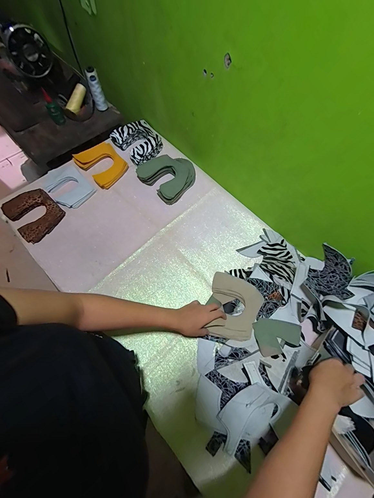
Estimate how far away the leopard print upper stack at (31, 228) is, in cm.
64.9
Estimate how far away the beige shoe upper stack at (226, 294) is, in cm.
55.9
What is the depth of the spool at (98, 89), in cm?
80.4
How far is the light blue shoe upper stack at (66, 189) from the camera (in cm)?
68.9
